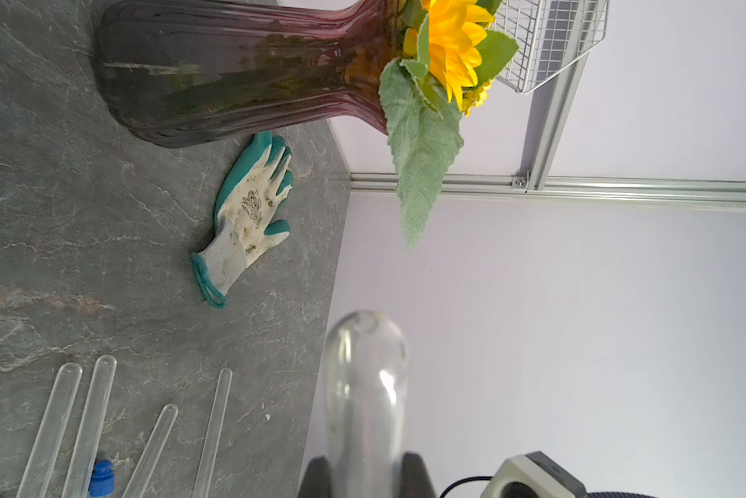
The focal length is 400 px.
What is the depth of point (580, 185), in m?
0.80
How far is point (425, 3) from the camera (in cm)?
19.3
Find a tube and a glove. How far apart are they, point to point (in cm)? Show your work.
Tube: pixel (226, 372), depth ≈ 45.1 cm
Glove: pixel (259, 182), depth ≈ 47.2 cm
Gap across the image ≈ 20.4 cm
Depth gap = 47.2 − 45.1 = 2.1 cm
Total distance = √(gap across the image² + depth gap²) = √(20.4² + 2.1²) = 20.5 cm
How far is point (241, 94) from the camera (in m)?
0.27
